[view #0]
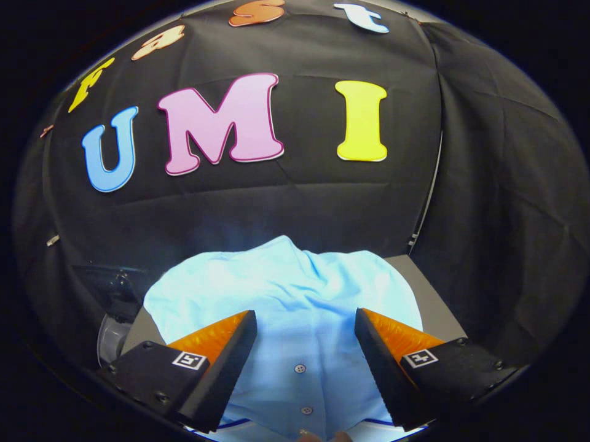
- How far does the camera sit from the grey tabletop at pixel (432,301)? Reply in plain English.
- The image puts the grey tabletop at pixel (432,301) at a depth of 6.9 inches.
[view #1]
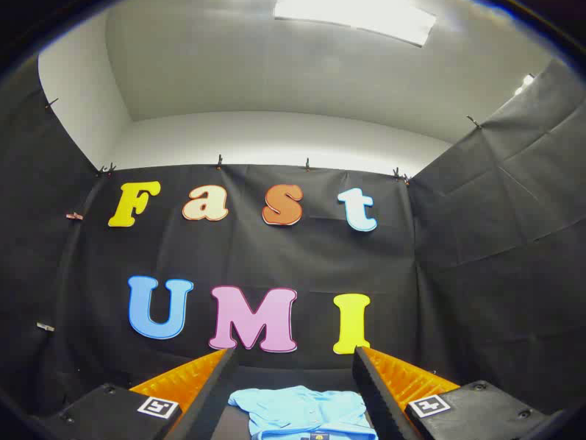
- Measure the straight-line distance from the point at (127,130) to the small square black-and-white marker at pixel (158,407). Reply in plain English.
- As the crow flies, the point at (127,130) to the small square black-and-white marker at pixel (158,407) is 120.4 inches.
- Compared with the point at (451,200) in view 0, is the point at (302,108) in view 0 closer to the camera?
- Yes
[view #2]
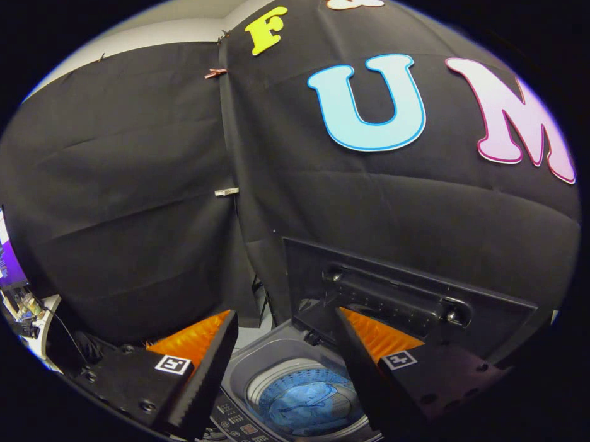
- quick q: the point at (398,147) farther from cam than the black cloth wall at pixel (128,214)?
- No
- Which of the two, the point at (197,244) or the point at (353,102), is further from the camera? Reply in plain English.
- Checking the point at (197,244) against the point at (353,102), the farther from the camera turns out to be the point at (197,244).
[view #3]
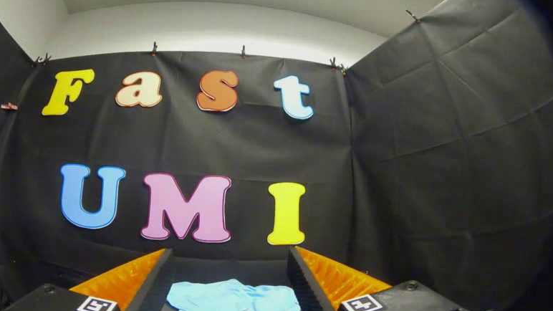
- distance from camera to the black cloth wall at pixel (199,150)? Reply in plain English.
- Seen from the camera, the black cloth wall at pixel (199,150) lies at a depth of 37.9 inches.
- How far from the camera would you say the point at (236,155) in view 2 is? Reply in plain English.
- The image puts the point at (236,155) in view 2 at a depth of 33.5 inches.
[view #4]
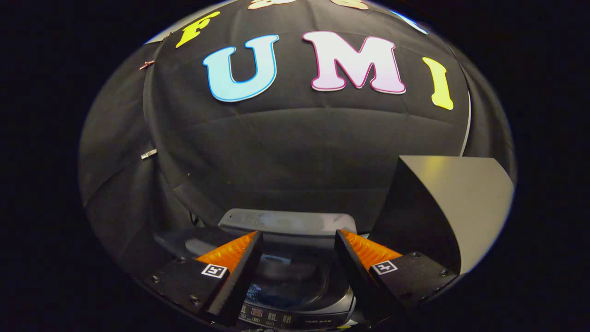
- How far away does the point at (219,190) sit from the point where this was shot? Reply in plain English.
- Measured from the camera, the point at (219,190) is 26.8 inches away.
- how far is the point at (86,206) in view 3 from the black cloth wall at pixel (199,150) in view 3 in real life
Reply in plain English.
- The distance from the black cloth wall at pixel (199,150) in view 3 to the point at (86,206) in view 3 is 22.8 inches.
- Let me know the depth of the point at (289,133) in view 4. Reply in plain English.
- The depth at the point at (289,133) in view 4 is 20.2 inches.
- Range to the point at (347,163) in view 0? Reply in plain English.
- The point at (347,163) in view 0 lies at roughly 21.9 inches from the camera.
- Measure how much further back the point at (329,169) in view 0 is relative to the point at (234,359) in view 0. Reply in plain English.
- The depth offset of the point at (329,169) in view 0 relative to the point at (234,359) in view 0 is 18.7 inches.
